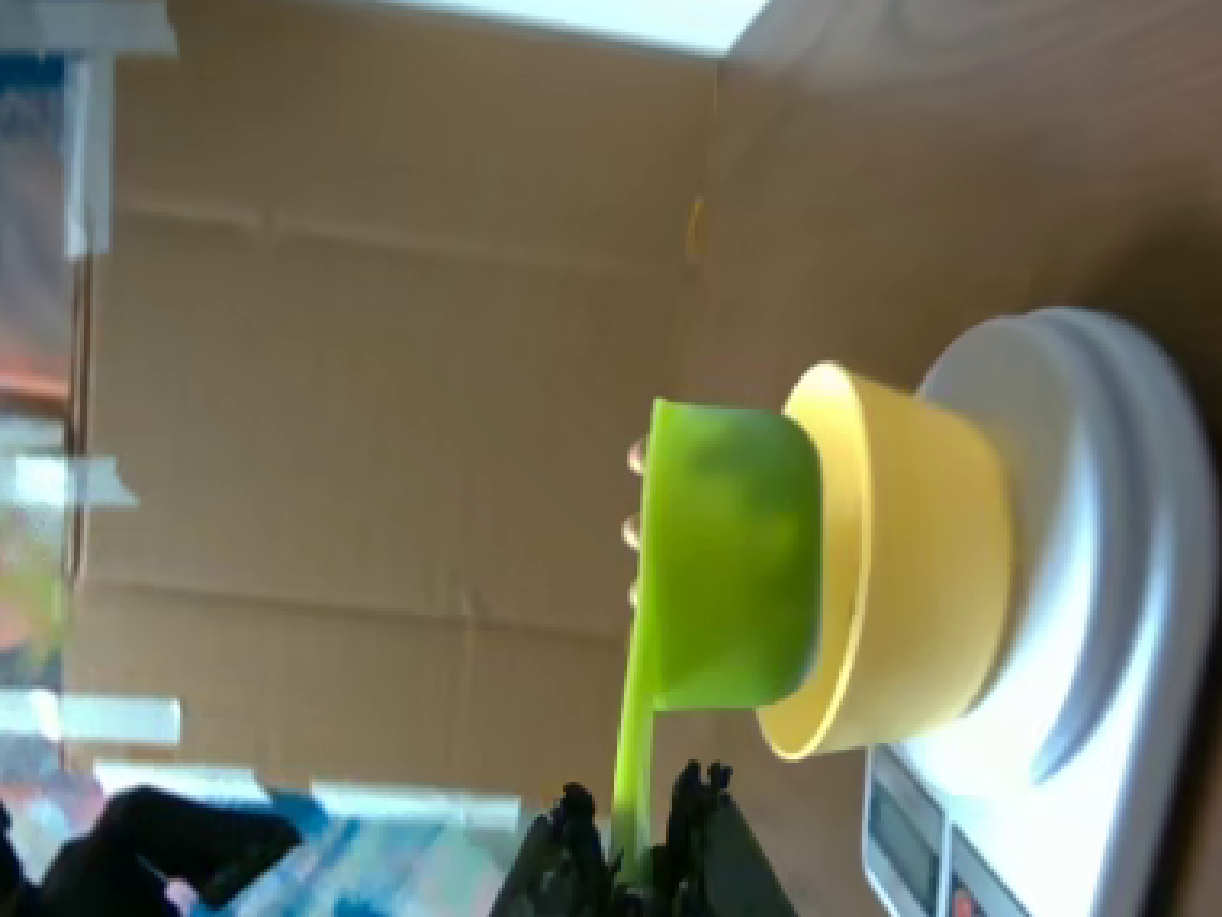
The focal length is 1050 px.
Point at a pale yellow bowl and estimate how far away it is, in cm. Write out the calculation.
Pixel: (914, 606)
Edges: (878, 743), (907, 396)
Span in the image = √((907 - 878)² + (743 - 396)²) = 348 px
Physical span ≈ 9.5 cm
Distance = focal length · physical span / span in the image = 1050 · 9.5 / 348 = 28.7 cm
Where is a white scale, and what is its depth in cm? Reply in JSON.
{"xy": [1014, 812], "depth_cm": 29.2}
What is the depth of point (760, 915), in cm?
7.0
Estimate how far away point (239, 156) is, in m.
1.008
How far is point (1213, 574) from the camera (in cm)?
24.5
